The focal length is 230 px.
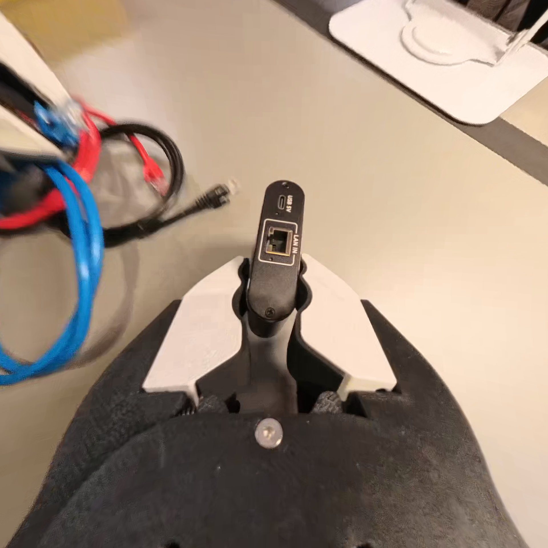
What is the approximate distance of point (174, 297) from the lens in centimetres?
17.6

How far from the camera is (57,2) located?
0.297 metres

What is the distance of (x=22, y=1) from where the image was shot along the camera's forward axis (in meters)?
0.297

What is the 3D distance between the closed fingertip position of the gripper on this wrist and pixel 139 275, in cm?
11.1

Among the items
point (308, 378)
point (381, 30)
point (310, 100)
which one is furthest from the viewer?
point (381, 30)

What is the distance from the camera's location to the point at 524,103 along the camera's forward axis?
247 mm

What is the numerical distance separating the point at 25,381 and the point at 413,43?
0.486 metres

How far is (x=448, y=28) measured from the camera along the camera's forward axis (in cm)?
27.1

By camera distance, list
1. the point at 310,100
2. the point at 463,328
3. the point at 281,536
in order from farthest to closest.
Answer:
1. the point at 310,100
2. the point at 463,328
3. the point at 281,536

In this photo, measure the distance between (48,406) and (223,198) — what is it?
0.622ft

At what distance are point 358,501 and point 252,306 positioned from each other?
0.068 meters

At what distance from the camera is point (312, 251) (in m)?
0.189

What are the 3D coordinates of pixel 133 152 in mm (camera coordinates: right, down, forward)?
(-135, -117, 221)

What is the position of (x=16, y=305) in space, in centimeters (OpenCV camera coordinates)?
(-19.3, 2.3, 17.3)

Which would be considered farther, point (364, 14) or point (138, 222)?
point (364, 14)

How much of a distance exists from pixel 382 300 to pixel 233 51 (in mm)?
325

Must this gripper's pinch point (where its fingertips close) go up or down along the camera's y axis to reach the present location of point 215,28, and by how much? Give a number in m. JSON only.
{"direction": "up", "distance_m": 0.294}

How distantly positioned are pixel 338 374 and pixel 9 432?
0.707 feet

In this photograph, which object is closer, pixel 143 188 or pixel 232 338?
pixel 232 338

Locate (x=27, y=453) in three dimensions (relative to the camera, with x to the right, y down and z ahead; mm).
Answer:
(-152, 111, 142)

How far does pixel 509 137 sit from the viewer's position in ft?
0.758

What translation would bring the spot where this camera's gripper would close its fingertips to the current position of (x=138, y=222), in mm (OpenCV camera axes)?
(-102, -31, 32)

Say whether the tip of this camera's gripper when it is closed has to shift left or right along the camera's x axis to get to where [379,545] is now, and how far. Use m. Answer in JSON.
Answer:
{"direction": "right", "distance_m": 0.018}

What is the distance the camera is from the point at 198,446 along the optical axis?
0.156 ft

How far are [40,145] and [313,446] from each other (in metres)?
0.175

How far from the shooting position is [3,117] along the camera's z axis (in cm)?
10.6

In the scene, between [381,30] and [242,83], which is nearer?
[242,83]
